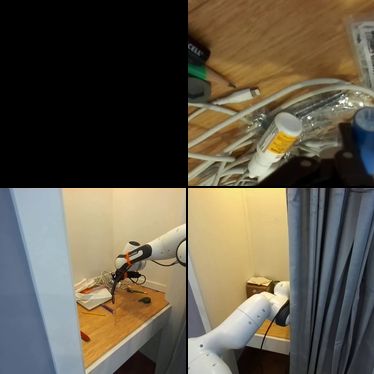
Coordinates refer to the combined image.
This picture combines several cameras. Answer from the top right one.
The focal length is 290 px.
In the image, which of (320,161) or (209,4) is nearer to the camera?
(320,161)

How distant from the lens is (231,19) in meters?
0.200

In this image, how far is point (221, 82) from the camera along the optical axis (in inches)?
9.07

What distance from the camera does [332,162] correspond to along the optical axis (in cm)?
12.8

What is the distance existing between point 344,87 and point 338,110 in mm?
29

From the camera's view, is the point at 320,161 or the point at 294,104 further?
the point at 294,104

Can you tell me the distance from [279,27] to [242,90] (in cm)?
6.4

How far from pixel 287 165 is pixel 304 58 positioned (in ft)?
0.398

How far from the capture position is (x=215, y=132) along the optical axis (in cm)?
27.4

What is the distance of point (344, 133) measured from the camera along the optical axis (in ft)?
0.489

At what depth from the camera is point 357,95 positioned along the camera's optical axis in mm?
247

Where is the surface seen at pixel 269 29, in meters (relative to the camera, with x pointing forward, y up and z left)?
(0.206, 0.044, 0.007)

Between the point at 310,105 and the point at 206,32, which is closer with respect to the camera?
the point at 206,32

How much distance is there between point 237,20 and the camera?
0.201 metres

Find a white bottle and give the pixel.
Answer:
(276, 141)

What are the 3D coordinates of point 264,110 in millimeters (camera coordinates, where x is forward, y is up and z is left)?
(257, -16, 14)

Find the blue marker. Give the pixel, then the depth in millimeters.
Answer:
(370,133), 147 millimeters

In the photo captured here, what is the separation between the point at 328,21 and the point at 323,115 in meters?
0.091

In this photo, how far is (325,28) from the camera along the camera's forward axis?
20.8cm
